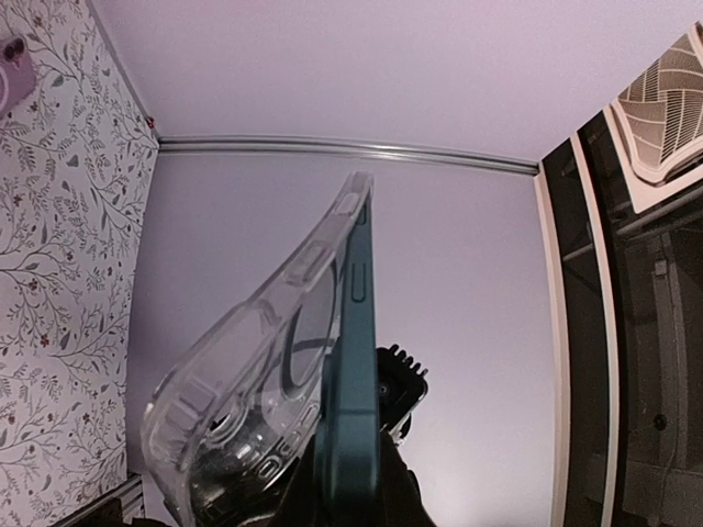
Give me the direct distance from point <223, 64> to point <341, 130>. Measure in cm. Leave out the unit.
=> 30.4
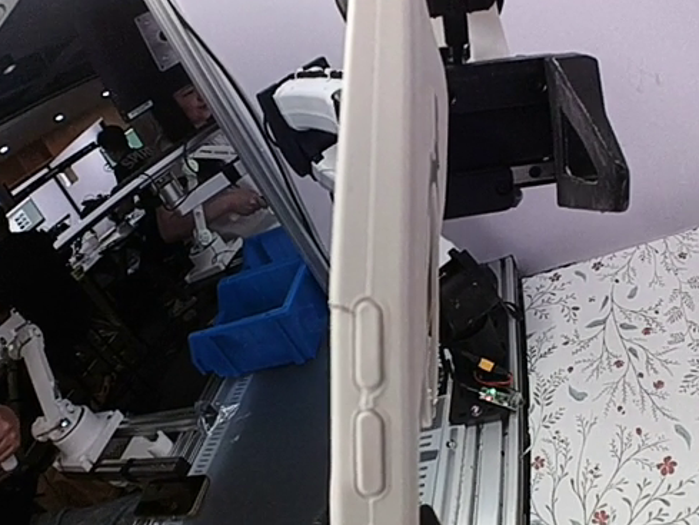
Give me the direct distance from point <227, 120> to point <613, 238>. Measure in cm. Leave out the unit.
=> 61.7
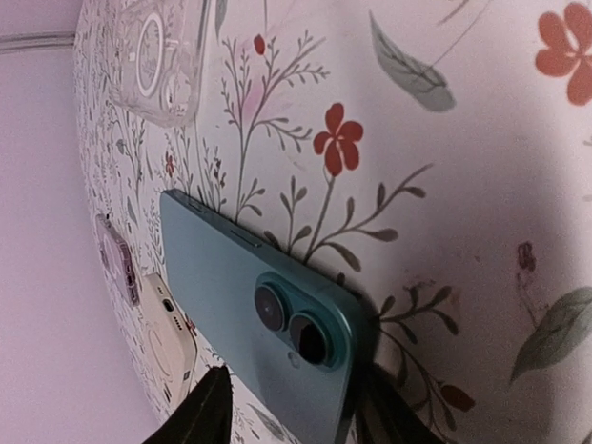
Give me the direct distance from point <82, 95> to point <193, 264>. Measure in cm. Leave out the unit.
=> 46.8
